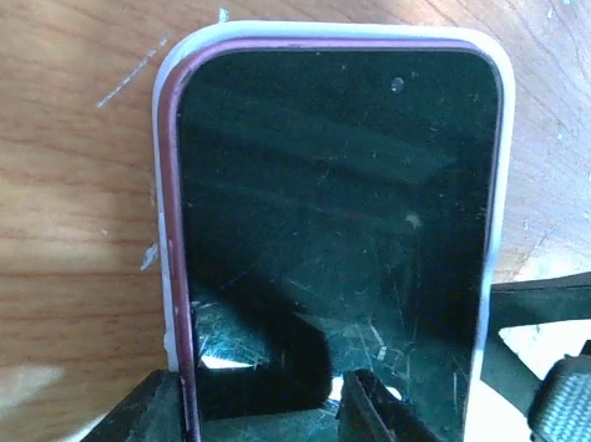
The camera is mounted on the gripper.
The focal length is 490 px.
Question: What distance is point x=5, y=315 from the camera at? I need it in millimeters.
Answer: Roughly 75 mm

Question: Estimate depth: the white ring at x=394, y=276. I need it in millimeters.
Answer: White ring not visible

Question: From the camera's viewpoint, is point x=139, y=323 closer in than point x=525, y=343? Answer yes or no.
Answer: Yes

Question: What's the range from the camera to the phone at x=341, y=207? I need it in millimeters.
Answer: Roughly 94 mm

